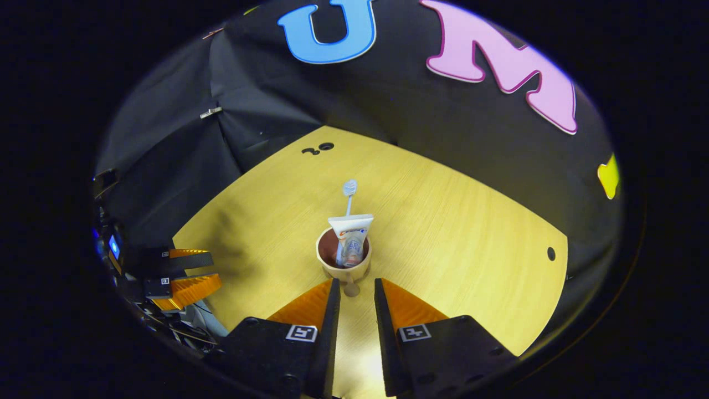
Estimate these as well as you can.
Q: How far does the camera sit from the surface at (229, 279) in centimeters?
A: About 28.9 cm
Q: How far does the camera sit from the surface at (433, 327) in centimeters?
A: About 6.1 cm
Q: what is distance of the surface at (242, 220) to the camera
Give it in centimeters.
A: About 39.9 cm
Q: distance camera the surface at (298, 218)
Give it in centimeters.
A: About 39.3 cm
Q: Depth-wise, how much farther is the surface at (481, 168) than the surface at (486, 137) in centimeters?
A: About 8.9 cm
Q: Work out how far the surface at (433, 183) is from the camera's viewpoint. Give it in centimeters.
A: About 44.5 cm
